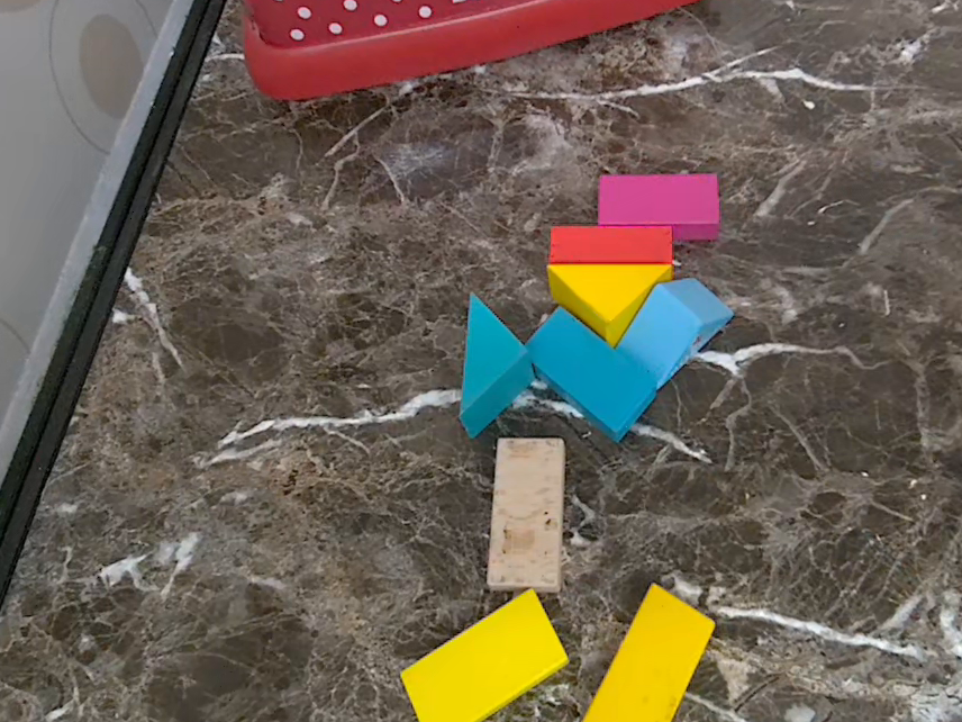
How long is it, the yellow brick? Answer: 61 mm
